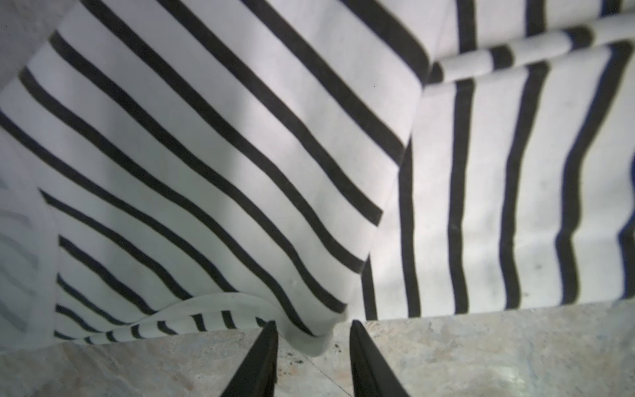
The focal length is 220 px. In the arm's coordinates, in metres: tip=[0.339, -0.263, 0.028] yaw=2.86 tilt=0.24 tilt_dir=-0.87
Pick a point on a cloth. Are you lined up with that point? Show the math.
Cloth: at (307, 164)
Going straight down, the gripper lands at: (314, 319)
Gap right in the image ~ -0.004 m
Gap up in the image ~ 0.064 m
Image right, in the arm's axes = (cos(yaw), sin(yaw)) = (cos(2.86), sin(2.86)) = (-0.961, 0.278)
Image up, in the arm's axes = (-sin(yaw), cos(yaw)) = (-0.278, -0.961)
Move = gap right * image right + gap up * image up = -0.004 * (-0.961, 0.278) + 0.064 * (-0.278, -0.961) = (-0.014, -0.063) m
Target = tip + move = (0.339, -0.263) + (-0.014, -0.063) = (0.325, -0.326) m
Distance to move = sqrt((-0.014)**2 + (-0.063)**2) = 0.065 m
Lined up (within 0.02 m)? 0.065 >= 0.02, so no
